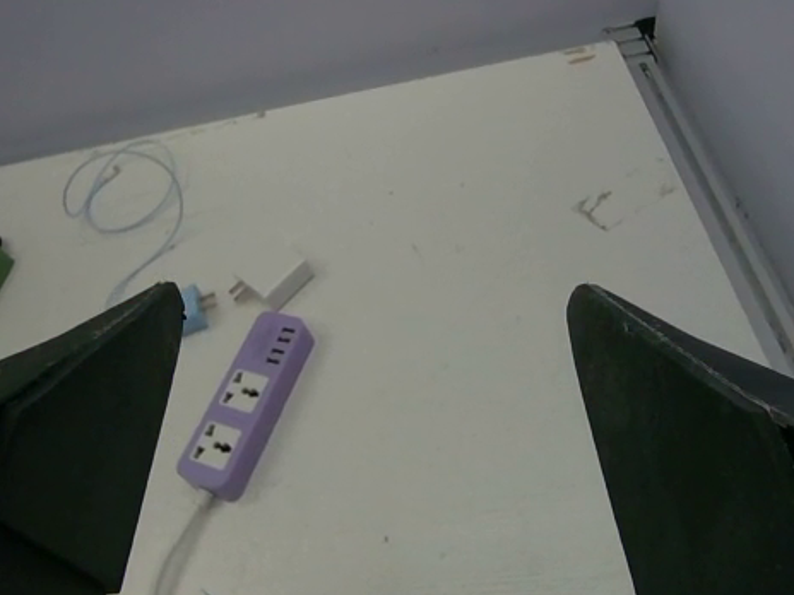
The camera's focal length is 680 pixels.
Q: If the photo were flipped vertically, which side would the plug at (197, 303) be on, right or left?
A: left
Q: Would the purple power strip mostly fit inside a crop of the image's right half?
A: no
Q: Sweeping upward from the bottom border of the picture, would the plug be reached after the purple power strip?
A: yes
